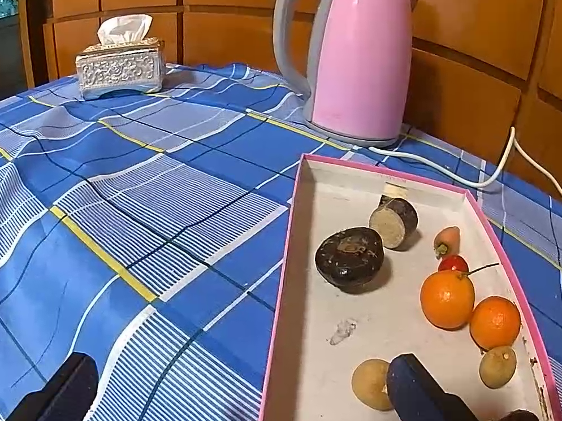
Q1. In a re-render with exponential distance fog, which would show weaker contrast, the pink electric kettle located at (352,57) or the dark avocado located at (349,257)?
(A) the pink electric kettle
(B) the dark avocado
A1. A

Q2. Rebuilding this photo as paper cutout layers, should the pink electric kettle located at (352,57) be placed in front of the dark avocado located at (349,257)?
(A) yes
(B) no
A2. B

Q3. Suppose the length of the silver tissue box located at (121,68) minus the length of the dark avocado located at (349,257) came out above zero. Must something have gone wrong?
(A) yes
(B) no
A3. B

